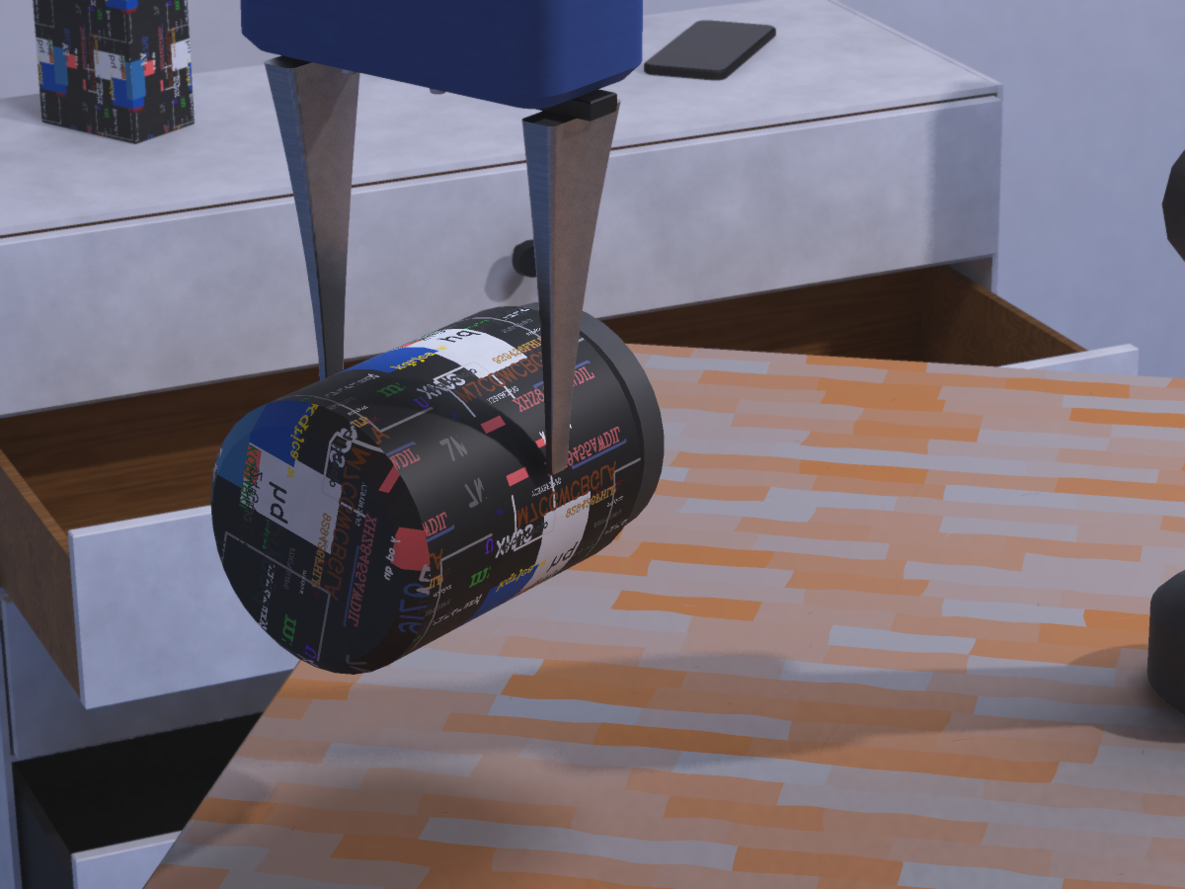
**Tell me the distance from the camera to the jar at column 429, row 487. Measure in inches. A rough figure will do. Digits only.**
41

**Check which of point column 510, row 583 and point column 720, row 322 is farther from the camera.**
point column 720, row 322

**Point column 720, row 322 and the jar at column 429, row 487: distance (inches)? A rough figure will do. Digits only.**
68

